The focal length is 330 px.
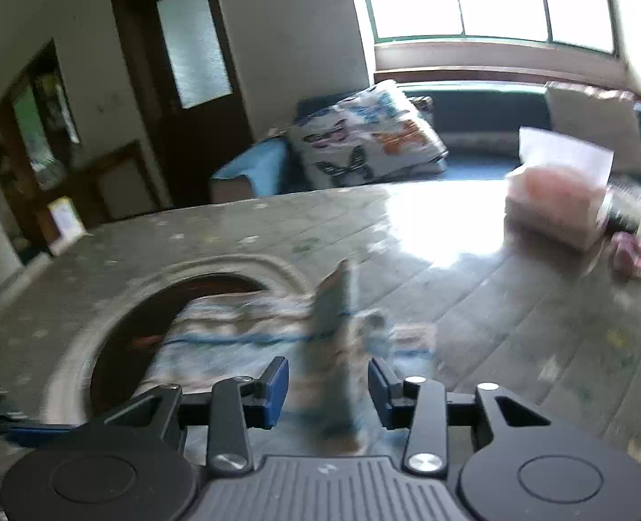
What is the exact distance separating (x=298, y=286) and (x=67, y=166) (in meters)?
2.700

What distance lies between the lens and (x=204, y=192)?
2.413 meters

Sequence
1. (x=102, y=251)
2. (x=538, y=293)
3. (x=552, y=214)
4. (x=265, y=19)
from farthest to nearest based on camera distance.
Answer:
(x=265, y=19) > (x=102, y=251) > (x=552, y=214) > (x=538, y=293)

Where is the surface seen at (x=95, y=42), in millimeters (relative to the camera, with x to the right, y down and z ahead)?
(-1737, -1725, 1709)

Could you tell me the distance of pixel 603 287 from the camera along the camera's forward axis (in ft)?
0.757

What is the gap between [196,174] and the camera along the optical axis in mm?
2363

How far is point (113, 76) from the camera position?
6.130ft

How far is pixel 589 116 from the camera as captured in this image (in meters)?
1.136

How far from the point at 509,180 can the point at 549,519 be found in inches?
15.09

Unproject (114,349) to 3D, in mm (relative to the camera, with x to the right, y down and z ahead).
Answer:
(-232, 95, 312)

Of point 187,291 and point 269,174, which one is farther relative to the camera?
point 269,174

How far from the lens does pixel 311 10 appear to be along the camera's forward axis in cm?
147.8

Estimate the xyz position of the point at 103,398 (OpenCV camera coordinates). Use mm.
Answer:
(-213, 129, 253)

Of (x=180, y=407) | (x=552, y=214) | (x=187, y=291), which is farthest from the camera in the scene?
(x=187, y=291)

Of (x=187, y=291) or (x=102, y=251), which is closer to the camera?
(x=187, y=291)

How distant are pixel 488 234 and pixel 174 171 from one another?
2466mm

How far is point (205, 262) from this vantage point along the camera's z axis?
42.5 centimetres

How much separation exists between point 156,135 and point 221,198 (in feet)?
4.486

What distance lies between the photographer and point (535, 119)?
133.6 centimetres

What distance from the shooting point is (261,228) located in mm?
470

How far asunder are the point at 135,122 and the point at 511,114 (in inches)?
96.08

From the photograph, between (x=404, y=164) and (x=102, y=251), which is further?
(x=404, y=164)

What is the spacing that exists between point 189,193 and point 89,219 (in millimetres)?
1053
